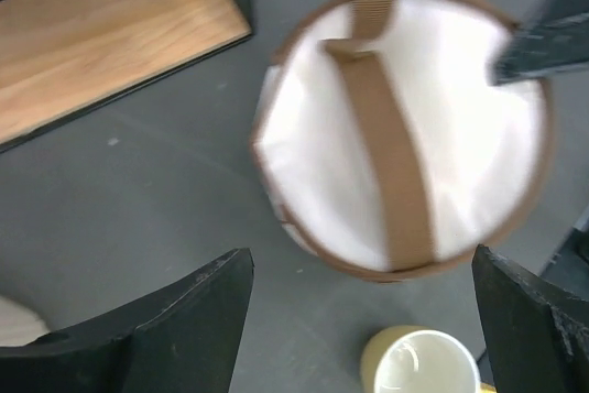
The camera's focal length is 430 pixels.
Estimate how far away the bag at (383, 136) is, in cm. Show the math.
Physical size ≈ 15.5 cm
Endpoints: (264, 183), (525, 81)
Size in the image = √((525 − 264)² + (183 − 81)²) = 280 px
Depth = focal length × physical size ÷ size in the image = 430 × 15.5 ÷ 280 = 23.8 cm
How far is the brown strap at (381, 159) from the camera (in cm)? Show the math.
Physical size ≈ 14.9 cm
Endpoints: (354, 1), (400, 270)
Size in the image = √((400 − 354)² + (270 − 1)²) = 273 px
Depth = focal length × physical size ÷ size in the image = 430 × 14.9 ÷ 273 = 23.5 cm
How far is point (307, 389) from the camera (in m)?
0.394
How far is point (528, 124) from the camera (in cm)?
22.9
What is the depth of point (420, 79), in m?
0.235
